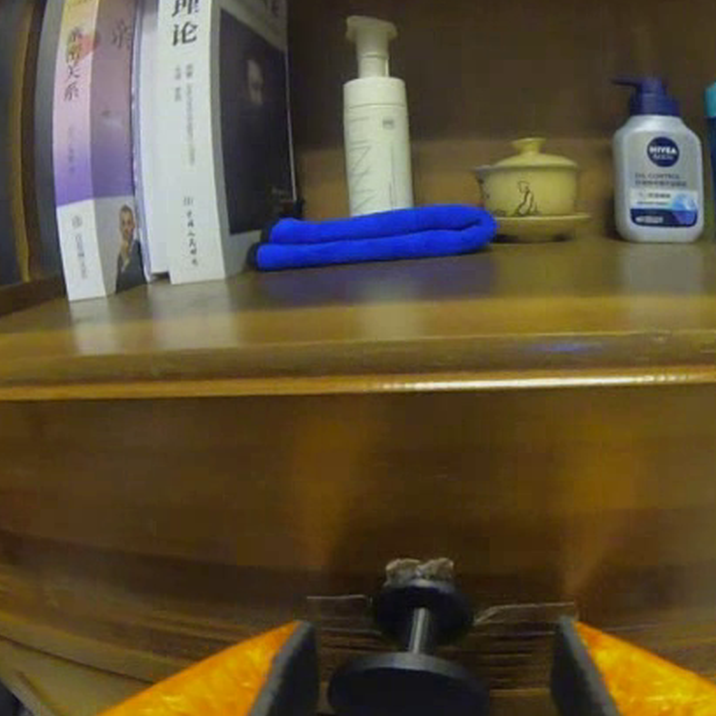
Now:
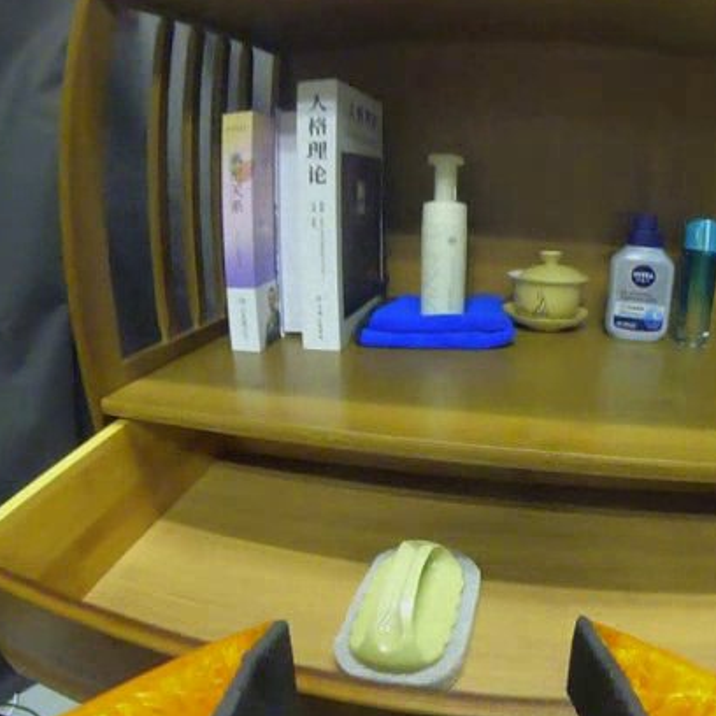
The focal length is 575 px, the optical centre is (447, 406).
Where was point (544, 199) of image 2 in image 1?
[509, 94]
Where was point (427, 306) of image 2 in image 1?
[358, 209]
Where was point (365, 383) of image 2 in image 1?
[251, 301]
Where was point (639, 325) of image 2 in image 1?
[667, 219]
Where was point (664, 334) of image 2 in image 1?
[701, 230]
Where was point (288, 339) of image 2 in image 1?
[155, 282]
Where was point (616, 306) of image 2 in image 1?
[631, 195]
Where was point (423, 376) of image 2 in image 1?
[357, 287]
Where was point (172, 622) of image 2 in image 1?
out of view
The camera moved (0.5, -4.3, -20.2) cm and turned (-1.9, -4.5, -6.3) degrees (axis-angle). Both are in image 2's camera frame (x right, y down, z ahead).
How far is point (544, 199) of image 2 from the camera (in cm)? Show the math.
In image 1: (509, 94)
Lens distortion: too large to triangulate
Estimated depth ≈ 59.8 cm
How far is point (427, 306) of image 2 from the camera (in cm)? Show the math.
In image 1: (358, 209)
Lens distortion: too large to triangulate
Estimated depth ≈ 56.3 cm
